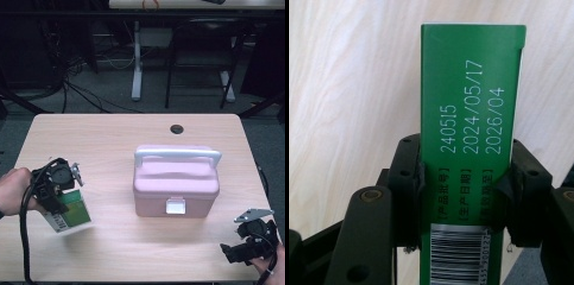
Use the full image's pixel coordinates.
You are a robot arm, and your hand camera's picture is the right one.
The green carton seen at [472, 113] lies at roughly eighty millimetres from the camera.
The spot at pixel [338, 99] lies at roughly two hundred sixty-two millimetres from the camera.
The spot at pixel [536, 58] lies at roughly two hundred thirty-three millimetres from the camera.
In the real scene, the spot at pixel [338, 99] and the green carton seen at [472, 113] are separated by two hundred fourteen millimetres, point to point.
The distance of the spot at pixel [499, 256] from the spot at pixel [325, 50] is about two hundred forty-four millimetres.
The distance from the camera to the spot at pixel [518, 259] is two hundred eighty-seven millimetres.
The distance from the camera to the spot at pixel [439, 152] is eighty-four millimetres.
